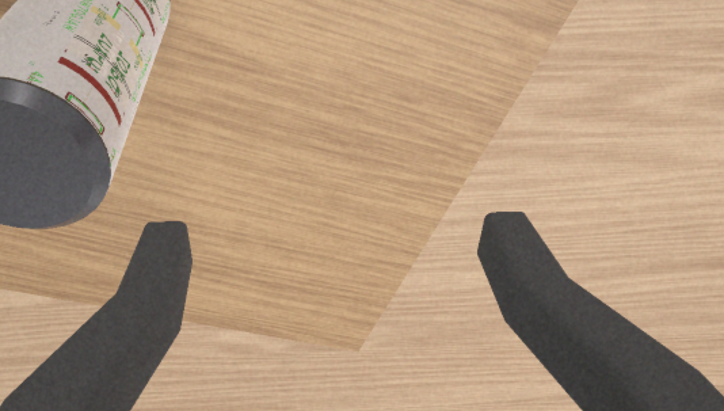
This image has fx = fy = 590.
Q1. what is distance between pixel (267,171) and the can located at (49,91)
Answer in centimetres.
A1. roughly 18.7 cm

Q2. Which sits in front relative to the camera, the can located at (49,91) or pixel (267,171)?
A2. the can located at (49,91)

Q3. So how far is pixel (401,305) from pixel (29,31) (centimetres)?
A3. roughly 31.2 cm

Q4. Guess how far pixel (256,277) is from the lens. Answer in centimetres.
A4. roughly 38.8 cm

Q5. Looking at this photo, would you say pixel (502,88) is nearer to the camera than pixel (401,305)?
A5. yes

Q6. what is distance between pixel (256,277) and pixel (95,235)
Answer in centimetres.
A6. roughly 10.5 cm

